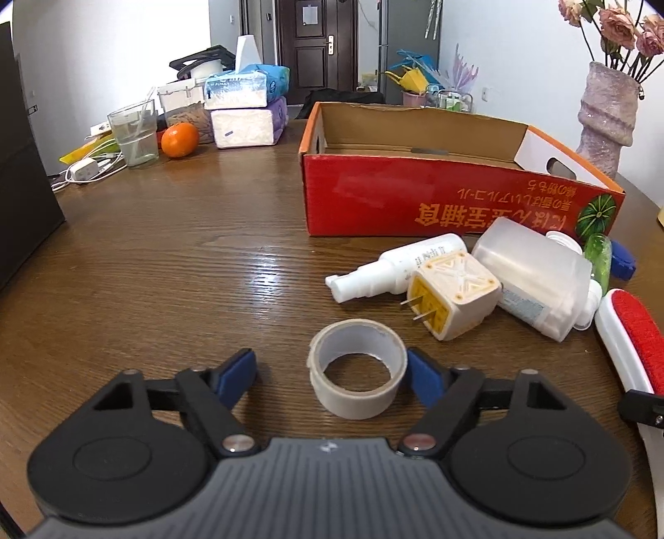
From this vantage point, how far off is the tape roll near (358, 374)? Round it. That's 0.16 m.
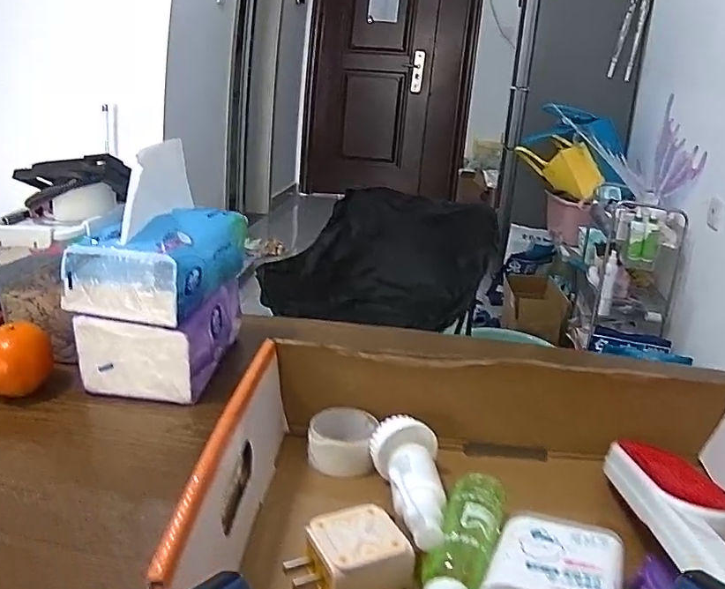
From this vantage point, how far off is the green bottle near (463, 541)? Round it. That's 0.30 m.
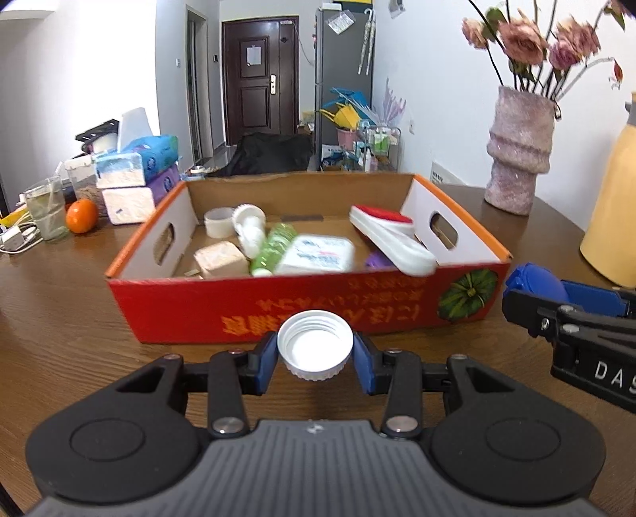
From this vantage point, how far off is the orange near (82, 216)? Round it. That's 0.38 m.
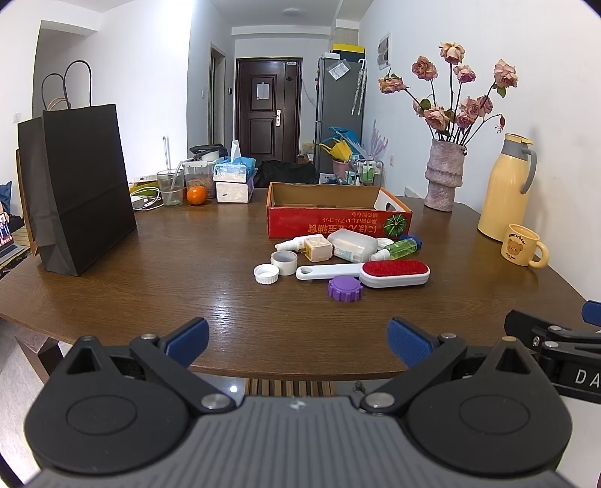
From this vantage point, how far off is the white cap near (266, 273)? Round it. That's 0.47 m.
